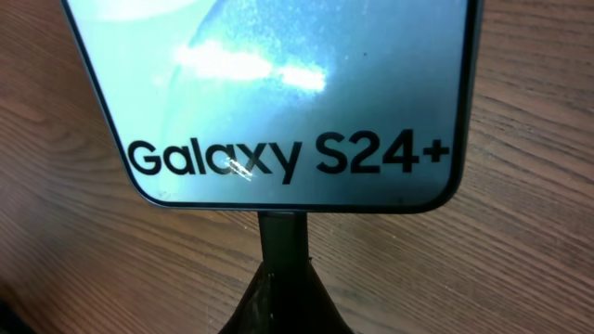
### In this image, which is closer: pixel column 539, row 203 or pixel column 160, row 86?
pixel column 160, row 86

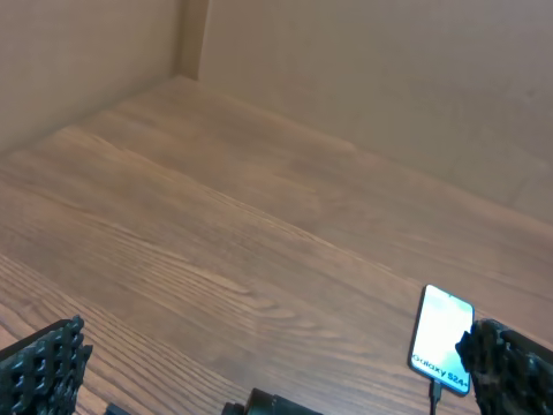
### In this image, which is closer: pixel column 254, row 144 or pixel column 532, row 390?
pixel column 532, row 390

